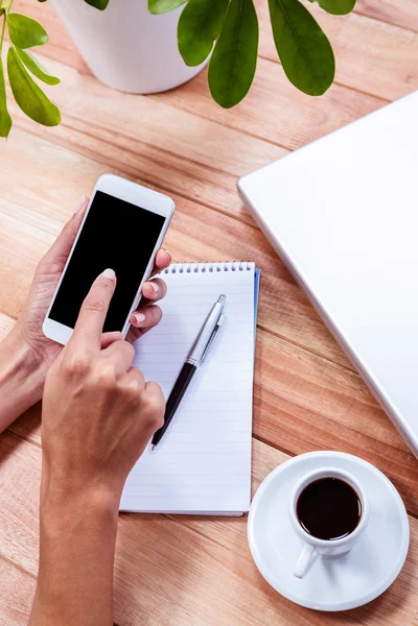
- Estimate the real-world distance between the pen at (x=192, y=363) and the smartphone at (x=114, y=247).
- 4.6 inches.
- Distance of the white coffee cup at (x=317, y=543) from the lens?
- 28.0 inches.
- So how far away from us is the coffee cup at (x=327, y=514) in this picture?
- 29.2 inches.
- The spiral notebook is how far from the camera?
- 32.5 inches.
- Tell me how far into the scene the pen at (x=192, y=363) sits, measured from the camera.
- 32.7 inches.
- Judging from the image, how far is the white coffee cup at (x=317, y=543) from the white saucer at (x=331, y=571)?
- 2.0 inches.
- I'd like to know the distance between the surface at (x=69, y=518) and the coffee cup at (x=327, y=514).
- 7.6 inches.
